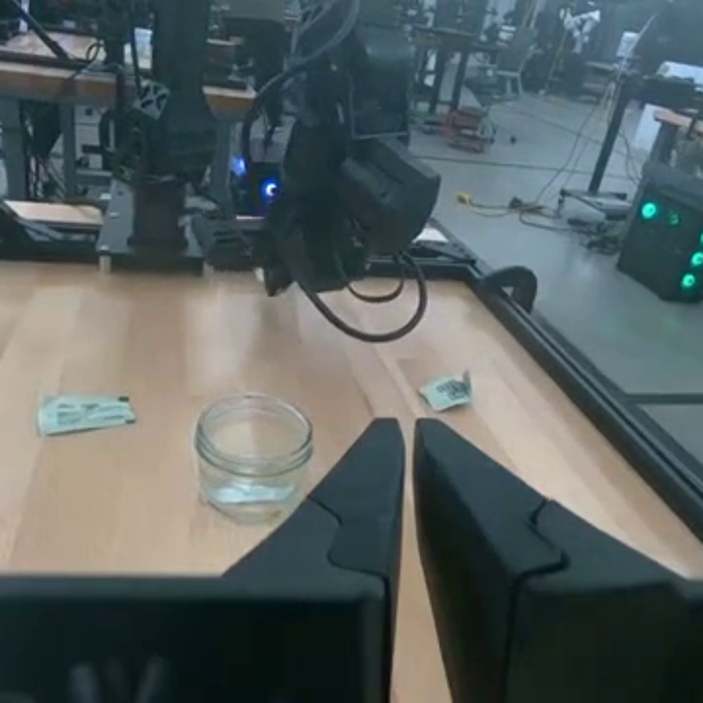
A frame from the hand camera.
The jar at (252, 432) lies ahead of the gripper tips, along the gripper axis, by 10.3 inches.
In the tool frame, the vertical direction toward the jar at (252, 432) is down.
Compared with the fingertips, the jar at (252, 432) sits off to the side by 2.7 inches left.
